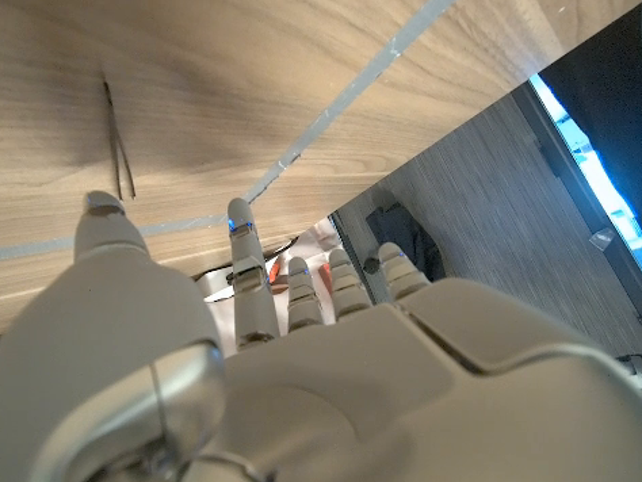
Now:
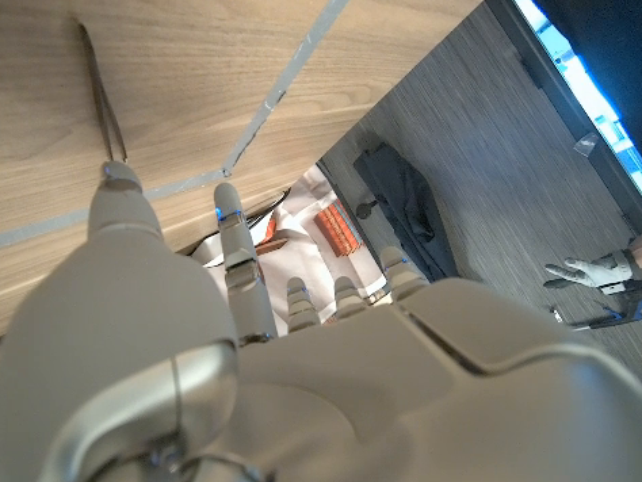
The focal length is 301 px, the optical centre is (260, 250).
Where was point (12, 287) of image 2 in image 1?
[5, 296]
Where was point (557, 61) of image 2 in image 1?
[576, 152]
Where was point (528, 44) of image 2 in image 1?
[548, 133]
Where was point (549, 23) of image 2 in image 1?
[568, 117]
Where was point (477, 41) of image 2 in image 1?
[499, 124]
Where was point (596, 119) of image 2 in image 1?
[613, 214]
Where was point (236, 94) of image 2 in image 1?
[251, 151]
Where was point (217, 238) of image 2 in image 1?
[220, 271]
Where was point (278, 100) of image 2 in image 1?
[292, 161]
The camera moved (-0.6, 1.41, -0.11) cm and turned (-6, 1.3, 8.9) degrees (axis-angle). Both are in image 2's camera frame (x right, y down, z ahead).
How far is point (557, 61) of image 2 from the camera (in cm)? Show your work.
Same point in image 1: (576, 152)
Lens distortion: small, but non-square pixels can throw off triangulation
Depth by eye ≈ 102.4 cm
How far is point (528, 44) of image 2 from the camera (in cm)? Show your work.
Same point in image 1: (548, 133)
Lens distortion: small, but non-square pixels can throw off triangulation
Depth by eye ≈ 105.1 cm
